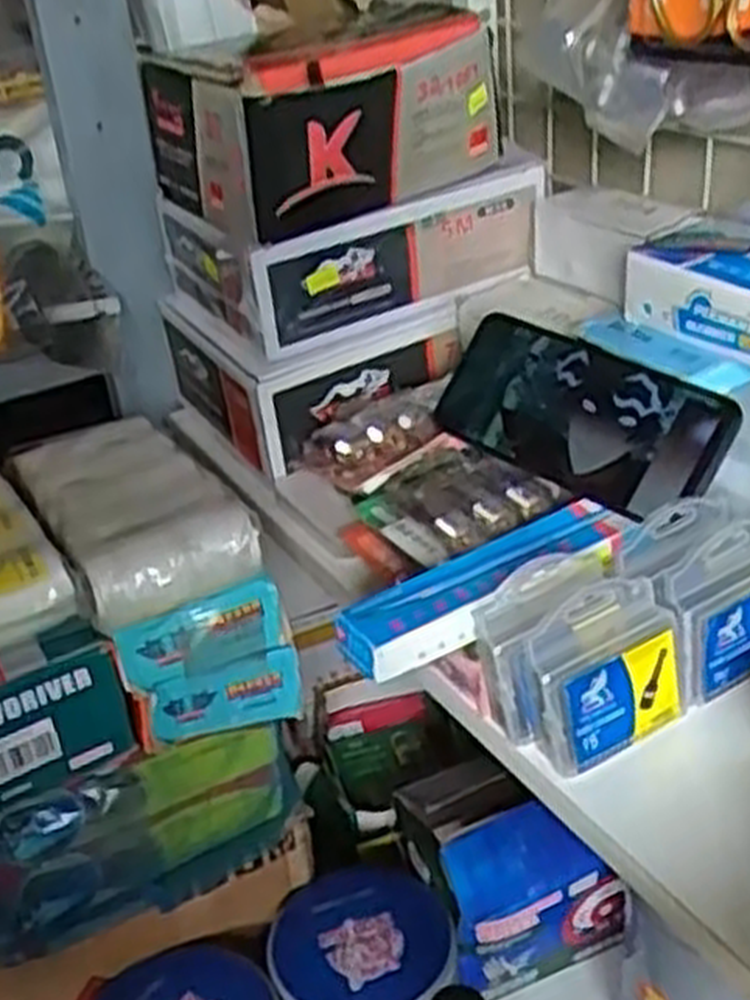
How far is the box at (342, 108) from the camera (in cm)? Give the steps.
Endpoints: (153, 160), (495, 94)
Actual size ~ 22.1 cm
Size in pixels = sqrt((495 - 153)**2 + (160 - 94)**2) = 348 px
Focal length ~ 1150 px
Distance = focal length * actual size / size in pixels = 1150 * 22.1 / 348 = 73.0 cm
